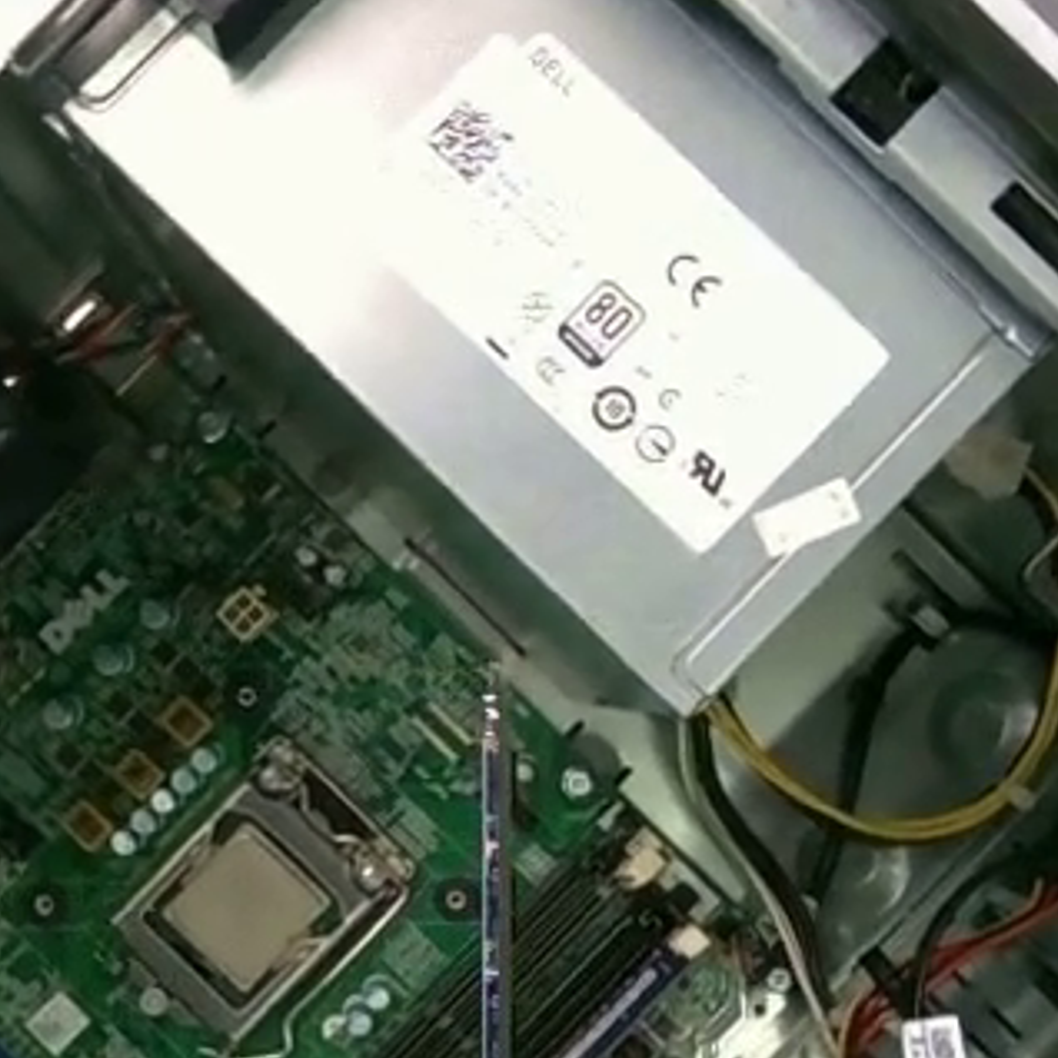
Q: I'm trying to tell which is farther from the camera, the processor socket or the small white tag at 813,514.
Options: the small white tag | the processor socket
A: the processor socket
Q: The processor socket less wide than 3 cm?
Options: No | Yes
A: No
